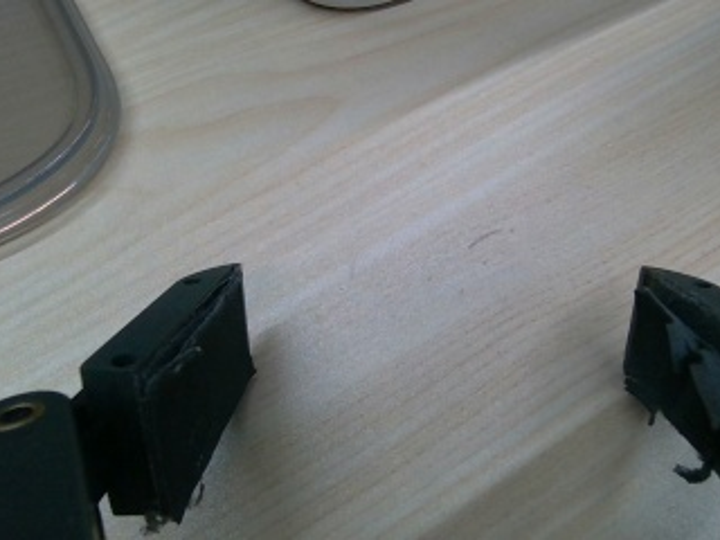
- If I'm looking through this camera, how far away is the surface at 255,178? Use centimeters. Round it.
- ~13 cm
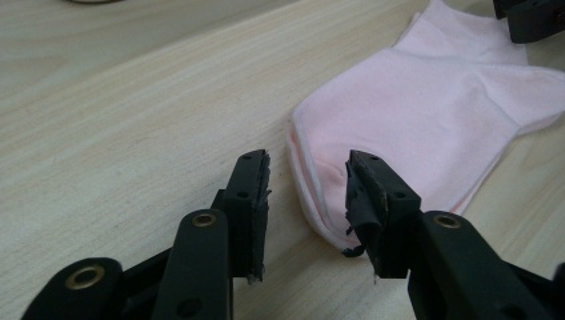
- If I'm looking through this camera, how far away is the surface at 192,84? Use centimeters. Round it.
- ~14 cm
